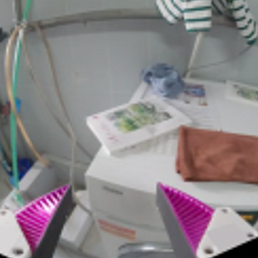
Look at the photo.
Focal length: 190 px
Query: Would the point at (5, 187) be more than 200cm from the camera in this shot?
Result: No.
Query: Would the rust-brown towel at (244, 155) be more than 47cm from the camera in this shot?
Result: No.
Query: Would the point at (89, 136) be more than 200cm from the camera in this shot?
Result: No.
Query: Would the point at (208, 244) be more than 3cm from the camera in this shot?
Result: Yes.
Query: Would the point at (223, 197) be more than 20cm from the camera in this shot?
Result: Yes.
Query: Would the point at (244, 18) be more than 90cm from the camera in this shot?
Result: No.
